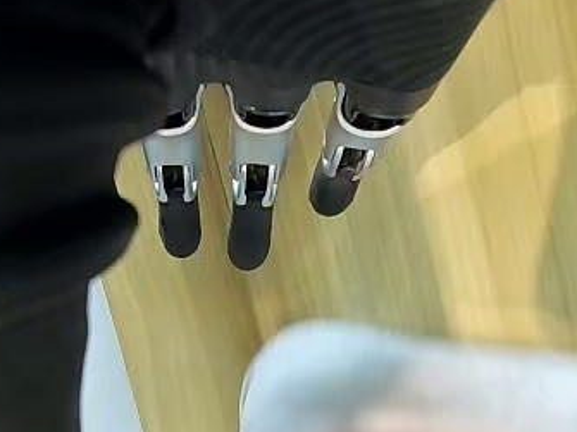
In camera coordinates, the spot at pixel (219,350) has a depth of 10.2 inches.
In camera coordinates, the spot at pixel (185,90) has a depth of 2.8 inches.
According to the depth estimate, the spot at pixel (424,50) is 3.3 inches from the camera.
